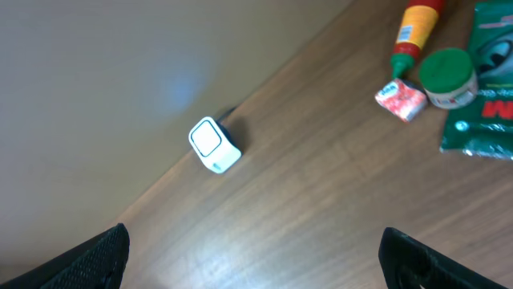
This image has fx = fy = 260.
(1) Please compare the jar at (447, 71) and the sauce bottle at (422, 12) and say which is nearer to the camera.
Solution: The jar
(2) Tell me how far into the scene the green pouch at (478, 132) sits, measured from the camera. A rough figure will do.
Solution: Around 404 millimetres
(3) Next, the distance between the jar at (447, 71) and the green pouch at (478, 132). A rough figure will do.
Solution: Around 109 millimetres
(4) How big is the jar at (447, 71) along its longest side? A rough figure will do.
Solution: Around 99 millimetres
